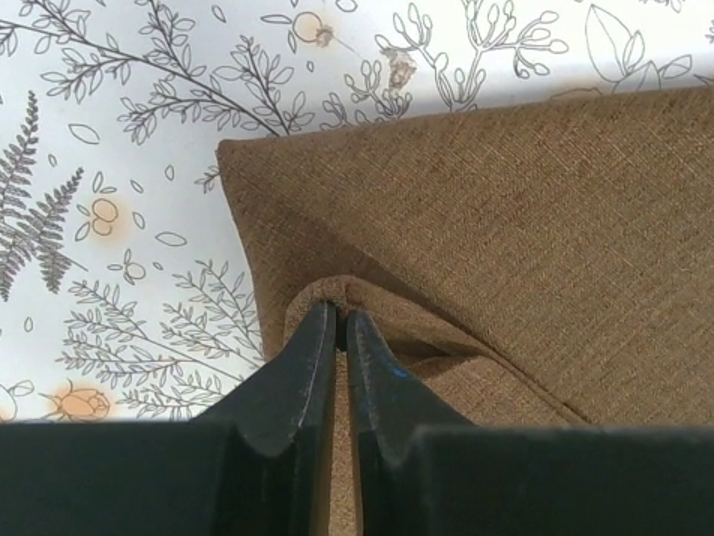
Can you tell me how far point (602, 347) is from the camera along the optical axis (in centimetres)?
22.2

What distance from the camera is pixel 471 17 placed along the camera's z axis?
0.181m

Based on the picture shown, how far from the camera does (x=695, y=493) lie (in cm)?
3.2

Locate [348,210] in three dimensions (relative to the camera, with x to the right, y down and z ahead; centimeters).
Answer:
(-0.3, -1.8, 18.6)

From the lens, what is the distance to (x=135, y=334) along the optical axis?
0.222m

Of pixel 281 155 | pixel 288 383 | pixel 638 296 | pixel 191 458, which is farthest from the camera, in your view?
pixel 638 296

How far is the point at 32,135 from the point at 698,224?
228 mm

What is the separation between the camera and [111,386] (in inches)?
9.10

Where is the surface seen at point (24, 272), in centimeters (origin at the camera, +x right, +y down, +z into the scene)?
(-12.1, 0.2, 21.2)

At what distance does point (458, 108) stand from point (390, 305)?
0.228 ft

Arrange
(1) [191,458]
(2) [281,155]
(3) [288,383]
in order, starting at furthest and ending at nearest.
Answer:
(2) [281,155]
(3) [288,383]
(1) [191,458]

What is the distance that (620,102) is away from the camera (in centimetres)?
18.4

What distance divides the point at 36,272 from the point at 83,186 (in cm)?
3.9

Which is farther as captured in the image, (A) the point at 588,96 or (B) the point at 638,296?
(B) the point at 638,296

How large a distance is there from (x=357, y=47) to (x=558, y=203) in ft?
0.270

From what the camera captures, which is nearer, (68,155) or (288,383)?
(288,383)

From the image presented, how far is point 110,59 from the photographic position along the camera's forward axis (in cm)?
18.3

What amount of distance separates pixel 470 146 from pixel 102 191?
0.409 feet

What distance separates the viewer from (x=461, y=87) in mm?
189

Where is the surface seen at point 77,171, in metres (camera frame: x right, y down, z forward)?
(-0.096, -0.033, 0.197)

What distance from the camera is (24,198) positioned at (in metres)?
0.201

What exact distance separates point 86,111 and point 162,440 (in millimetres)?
183
